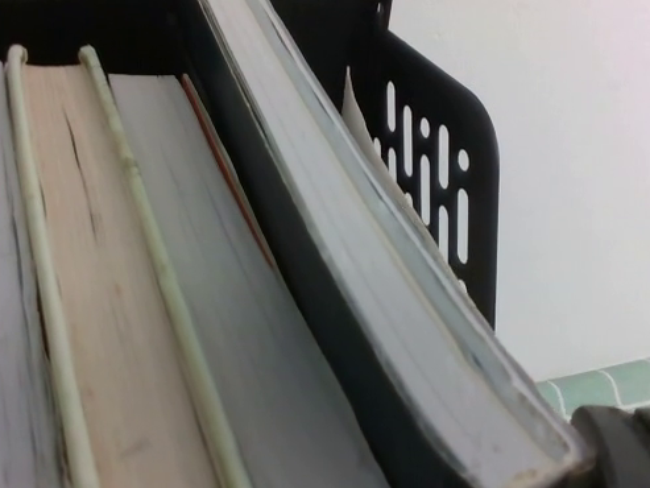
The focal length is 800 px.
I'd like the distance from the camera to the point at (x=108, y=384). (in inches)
5.7

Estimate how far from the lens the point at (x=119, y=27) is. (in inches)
12.8

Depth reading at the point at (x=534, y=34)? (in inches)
18.2

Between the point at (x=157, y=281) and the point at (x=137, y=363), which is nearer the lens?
point at (x=137, y=363)

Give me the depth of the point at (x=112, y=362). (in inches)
5.9

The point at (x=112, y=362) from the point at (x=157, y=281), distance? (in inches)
1.1

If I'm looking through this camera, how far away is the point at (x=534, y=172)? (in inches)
20.7

